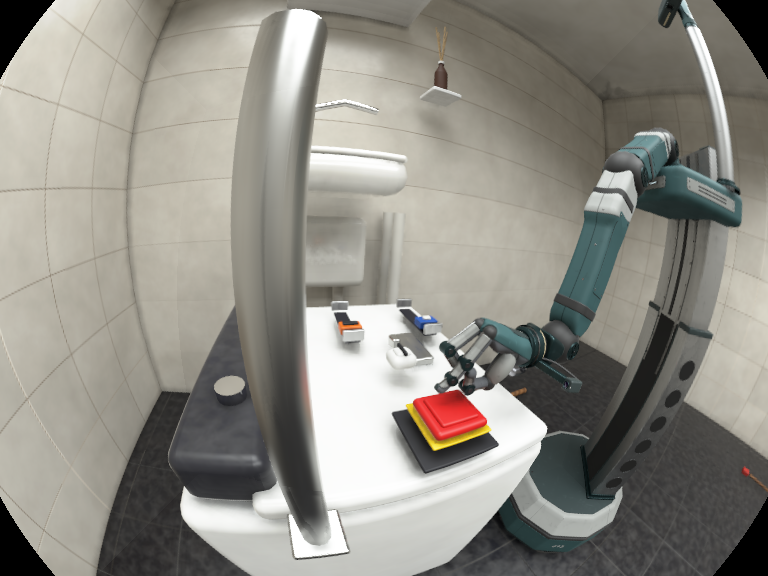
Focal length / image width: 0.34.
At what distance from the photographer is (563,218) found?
5.811ft

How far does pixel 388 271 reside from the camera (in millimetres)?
1324

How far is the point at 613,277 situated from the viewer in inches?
75.74

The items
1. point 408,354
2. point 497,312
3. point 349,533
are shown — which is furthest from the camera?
point 497,312

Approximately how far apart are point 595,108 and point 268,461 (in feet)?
10.945

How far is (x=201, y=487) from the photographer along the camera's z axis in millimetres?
184

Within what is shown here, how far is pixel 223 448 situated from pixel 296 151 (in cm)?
29.1

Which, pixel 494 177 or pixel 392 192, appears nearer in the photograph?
pixel 392 192

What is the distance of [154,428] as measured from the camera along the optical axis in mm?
872

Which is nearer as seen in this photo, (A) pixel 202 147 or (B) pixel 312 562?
(B) pixel 312 562

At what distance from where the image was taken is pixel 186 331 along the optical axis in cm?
113.5

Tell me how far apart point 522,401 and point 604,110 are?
3.003 metres

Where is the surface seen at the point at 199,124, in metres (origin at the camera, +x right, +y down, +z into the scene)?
(-0.887, -0.786, 0.873)

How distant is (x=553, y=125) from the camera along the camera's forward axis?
4.905 feet

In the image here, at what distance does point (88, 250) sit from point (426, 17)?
2159 mm

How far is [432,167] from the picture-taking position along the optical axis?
1.318 m

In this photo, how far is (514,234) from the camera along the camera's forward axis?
163.2 cm

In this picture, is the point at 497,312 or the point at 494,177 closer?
the point at 494,177

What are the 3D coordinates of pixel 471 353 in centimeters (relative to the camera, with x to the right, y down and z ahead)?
(10.0, 7.5, 28.5)

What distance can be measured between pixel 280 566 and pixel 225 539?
0.532 ft

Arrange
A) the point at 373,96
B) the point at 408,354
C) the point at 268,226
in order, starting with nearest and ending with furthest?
the point at 268,226
the point at 408,354
the point at 373,96

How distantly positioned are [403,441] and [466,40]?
6.708 ft

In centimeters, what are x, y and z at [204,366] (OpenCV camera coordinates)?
(-28.7, 12.6, 34.1)
